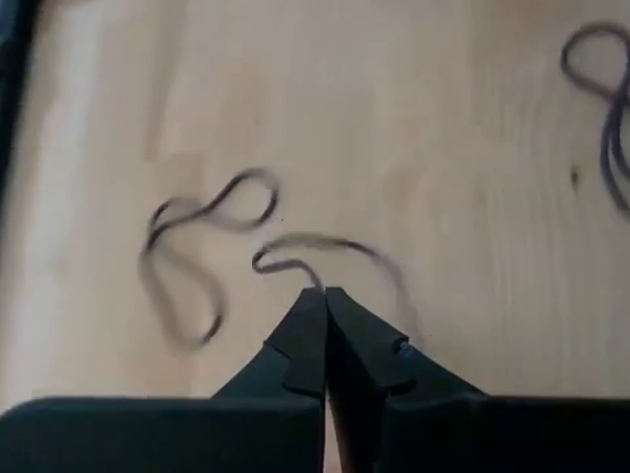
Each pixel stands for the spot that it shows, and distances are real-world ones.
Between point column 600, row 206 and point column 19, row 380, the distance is 307 mm.
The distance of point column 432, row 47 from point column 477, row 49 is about 20 mm.
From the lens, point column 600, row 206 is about 172 mm away.
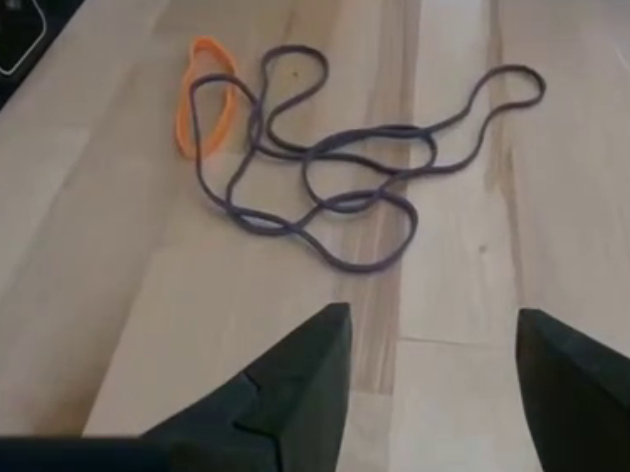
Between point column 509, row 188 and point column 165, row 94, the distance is 164 mm.
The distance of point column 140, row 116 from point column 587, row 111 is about 213 mm.
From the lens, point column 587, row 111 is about 257 mm away.
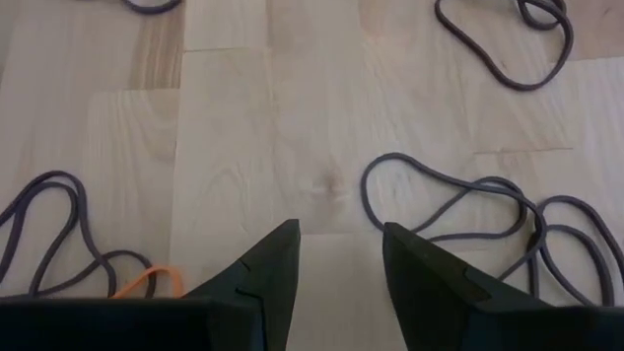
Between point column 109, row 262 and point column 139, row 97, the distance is 80 mm.
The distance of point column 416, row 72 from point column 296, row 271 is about 116 mm.
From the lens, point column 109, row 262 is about 136 mm away.
